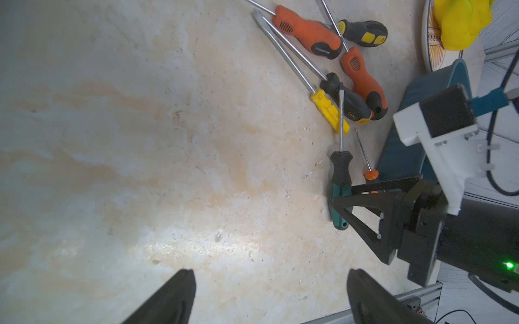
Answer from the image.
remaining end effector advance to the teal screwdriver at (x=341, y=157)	14.5 centimeters
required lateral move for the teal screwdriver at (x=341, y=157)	right
